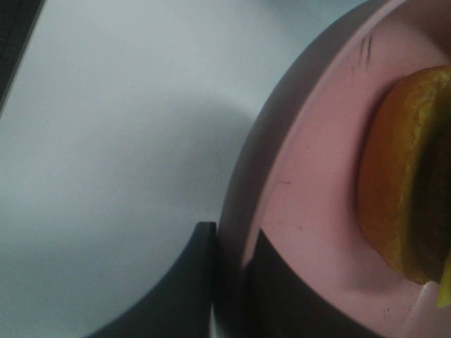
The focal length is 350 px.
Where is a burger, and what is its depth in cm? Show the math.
Pixel: (398, 183)
Opposite edges: (403, 78), (403, 275)
Size in the image = 275 - 78 = 197 px
True size ≈ 8.7 cm
Depth = focal length × true size / size in the image = 350 × 8.7 / 197 = 15.5 cm
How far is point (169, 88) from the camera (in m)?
0.264
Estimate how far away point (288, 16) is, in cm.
34.8
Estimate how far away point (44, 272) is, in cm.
22.1
